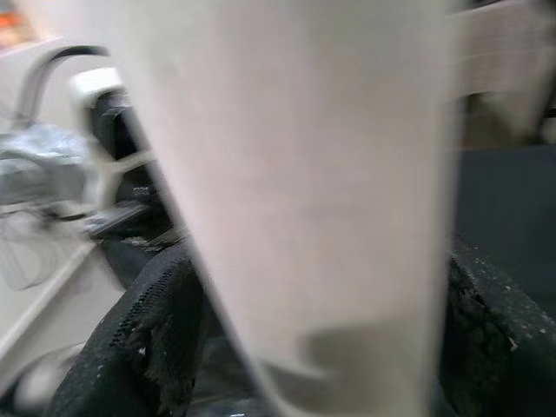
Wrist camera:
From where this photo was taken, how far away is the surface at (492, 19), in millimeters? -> About 859 millimeters.
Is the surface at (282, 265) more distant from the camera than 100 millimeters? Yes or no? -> no
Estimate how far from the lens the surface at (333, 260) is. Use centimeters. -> I'd say 5.7 centimeters.
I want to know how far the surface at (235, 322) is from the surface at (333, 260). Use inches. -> They're about 0.9 inches apart.
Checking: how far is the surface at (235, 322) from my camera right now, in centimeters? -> I'd say 6.5 centimeters.
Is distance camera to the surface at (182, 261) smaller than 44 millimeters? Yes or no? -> no
